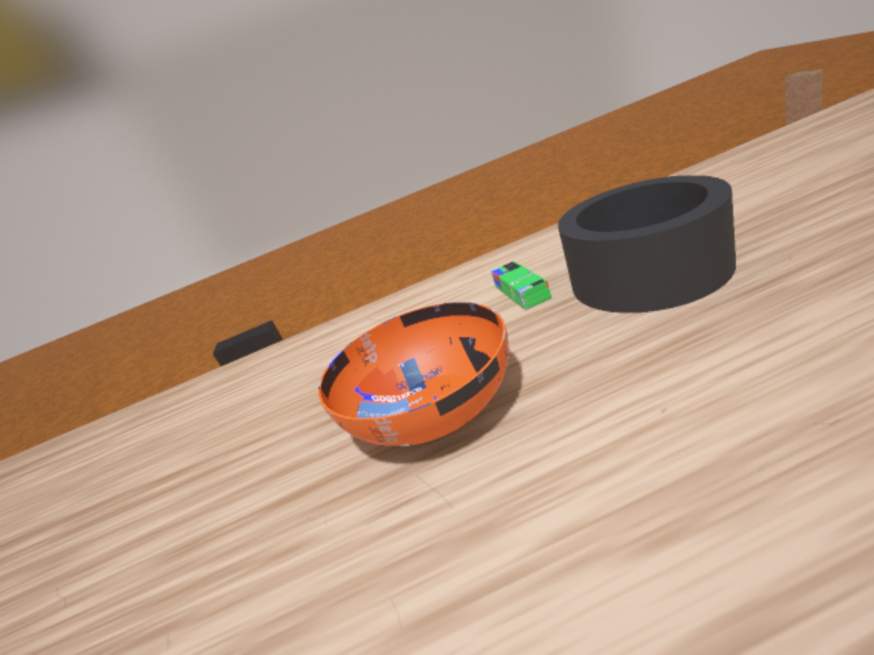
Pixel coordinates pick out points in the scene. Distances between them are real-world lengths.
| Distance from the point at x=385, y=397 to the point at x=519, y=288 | 12.0cm |
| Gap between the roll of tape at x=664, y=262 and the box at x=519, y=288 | 1.5cm |
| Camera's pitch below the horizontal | 26 deg |
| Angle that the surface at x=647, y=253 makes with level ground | 90 deg |
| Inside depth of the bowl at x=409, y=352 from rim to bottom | 3.6cm |
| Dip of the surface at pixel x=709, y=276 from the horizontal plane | 90 deg |
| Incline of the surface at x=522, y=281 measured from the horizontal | 1 deg |
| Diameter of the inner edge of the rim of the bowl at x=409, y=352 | 10.1cm |
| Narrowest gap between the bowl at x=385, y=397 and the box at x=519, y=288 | 5.6cm |
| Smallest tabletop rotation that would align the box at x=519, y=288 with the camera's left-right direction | 74 deg |
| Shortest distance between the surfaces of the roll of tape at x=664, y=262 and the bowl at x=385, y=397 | 7.0cm |
